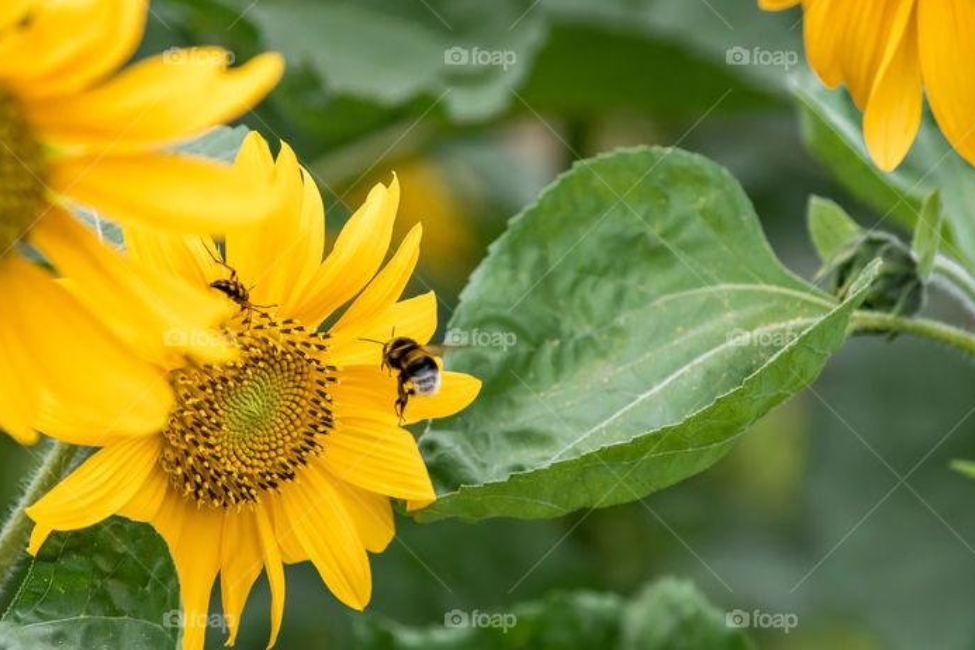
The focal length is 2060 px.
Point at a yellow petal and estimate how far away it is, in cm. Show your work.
Pixel: (156, 102)
Edge pixels: (35, 127), (283, 68)
Size in pixels = √((283 − 35)² + (127 − 68)²) = 255 px
Actual size ≈ 4.6 cm
Distance from the camera = focal length × actual size / size in pixels = 2060 × 4.6 / 255 = 37.2 cm
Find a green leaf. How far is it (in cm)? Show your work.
Pixel: (622, 342)
Edge pixels: (419, 515), (757, 228)
Size in pixels = √((757 − 419)² + (515 − 228)²) = 443 px
Actual size ≈ 10.2 cm
Distance from the camera = focal length × actual size / size in pixels = 2060 × 10.2 / 443 = 47.4 cm
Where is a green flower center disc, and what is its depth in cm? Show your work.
Pixel: (249, 415)
Edge pixels: (182, 493), (320, 335)
Size in pixels = √((320 − 182)² + (493 − 335)²) = 210 px
Actual size ≈ 4.5 cm
Distance from the camera = focal length × actual size / size in pixels = 2060 × 4.5 / 210 = 44.1 cm
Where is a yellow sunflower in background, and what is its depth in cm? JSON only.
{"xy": [273, 410], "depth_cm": 44.7}
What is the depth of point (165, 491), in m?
0.443
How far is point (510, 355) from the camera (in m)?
0.474
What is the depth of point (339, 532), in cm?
45.2
